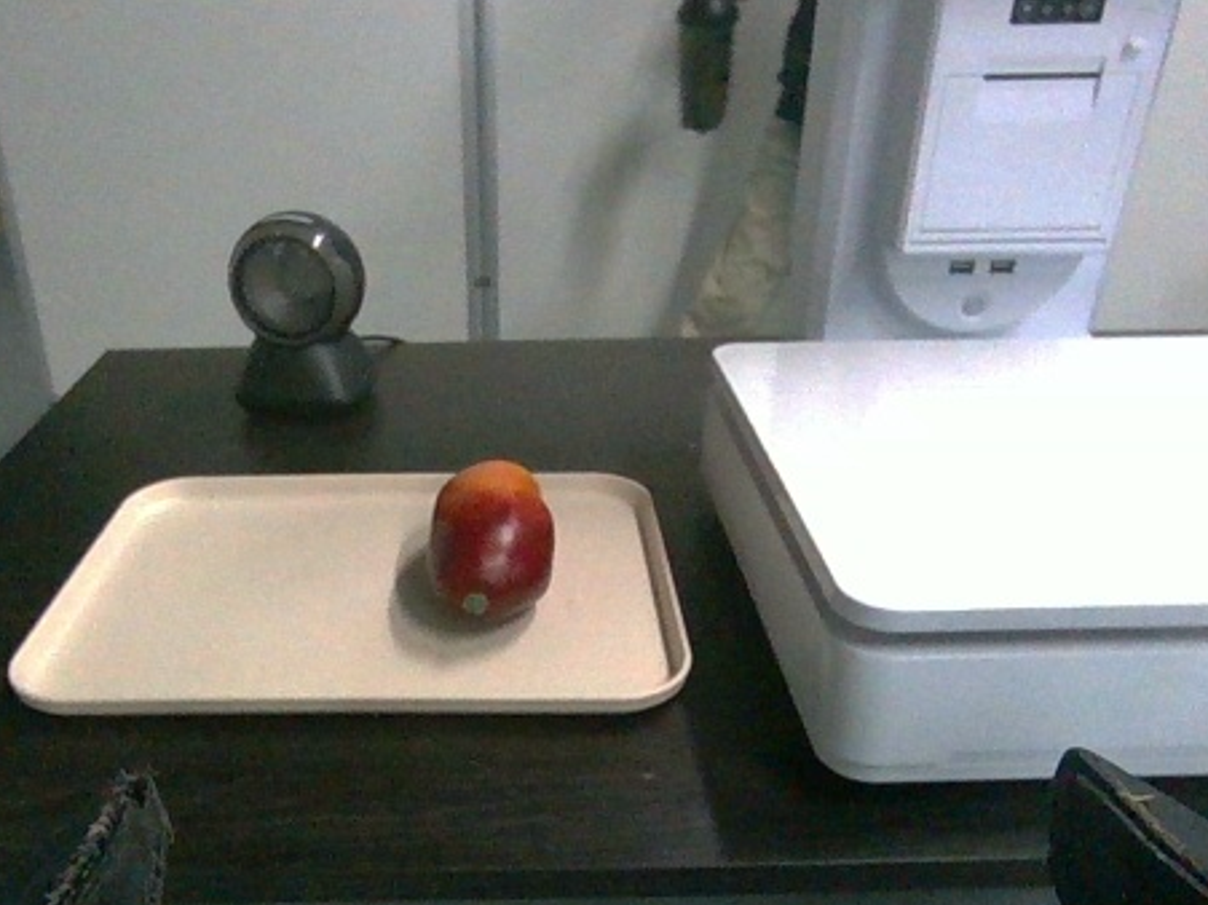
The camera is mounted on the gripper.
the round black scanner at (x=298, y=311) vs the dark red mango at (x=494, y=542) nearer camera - the dark red mango
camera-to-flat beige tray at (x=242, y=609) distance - 53.7 cm
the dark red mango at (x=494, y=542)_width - 5.9 cm
